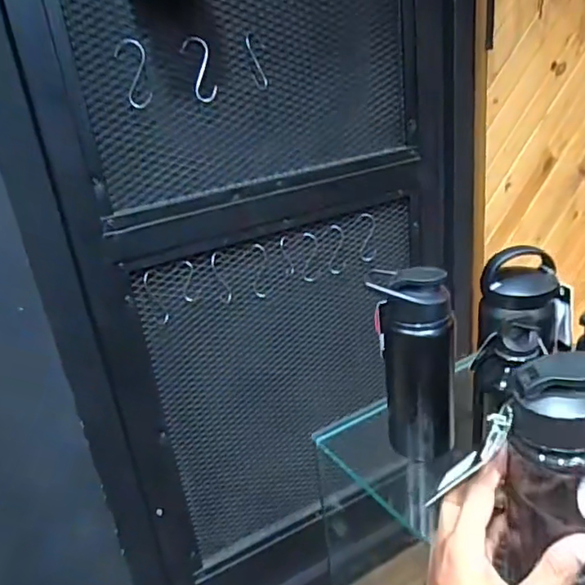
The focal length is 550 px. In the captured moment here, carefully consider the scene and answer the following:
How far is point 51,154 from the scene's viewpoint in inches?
37.18

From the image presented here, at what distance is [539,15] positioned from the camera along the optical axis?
1.357 metres

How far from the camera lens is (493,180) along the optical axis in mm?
1479

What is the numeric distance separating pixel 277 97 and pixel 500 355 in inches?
34.24

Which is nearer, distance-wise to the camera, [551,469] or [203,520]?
[551,469]

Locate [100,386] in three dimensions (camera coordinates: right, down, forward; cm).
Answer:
(-39.4, 19.3, 112.5)

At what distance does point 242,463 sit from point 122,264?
0.621 m

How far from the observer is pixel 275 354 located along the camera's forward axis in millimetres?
1351

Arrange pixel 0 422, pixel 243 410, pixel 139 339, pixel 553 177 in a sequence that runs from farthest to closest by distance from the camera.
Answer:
pixel 553 177 > pixel 243 410 > pixel 139 339 > pixel 0 422

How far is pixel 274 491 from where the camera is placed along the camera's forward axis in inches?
57.30

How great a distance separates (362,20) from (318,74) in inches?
5.92

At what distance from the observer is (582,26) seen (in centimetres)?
145.2

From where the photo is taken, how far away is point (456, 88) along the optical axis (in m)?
1.347

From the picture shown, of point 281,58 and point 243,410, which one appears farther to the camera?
point 243,410

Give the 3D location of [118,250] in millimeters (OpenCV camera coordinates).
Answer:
(-334, -81, 1056)

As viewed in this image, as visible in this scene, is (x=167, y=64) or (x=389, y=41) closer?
(x=167, y=64)

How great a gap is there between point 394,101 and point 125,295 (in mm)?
752

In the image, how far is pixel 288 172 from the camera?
1.210m

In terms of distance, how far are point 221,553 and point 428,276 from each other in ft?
3.772

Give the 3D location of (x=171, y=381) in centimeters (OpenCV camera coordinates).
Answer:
(-26.8, 19.6, 121.2)

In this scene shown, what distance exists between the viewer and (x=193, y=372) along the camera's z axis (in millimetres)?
1242

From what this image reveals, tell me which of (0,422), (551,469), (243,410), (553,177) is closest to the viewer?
(551,469)

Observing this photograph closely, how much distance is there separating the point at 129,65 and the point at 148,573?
114.9 cm
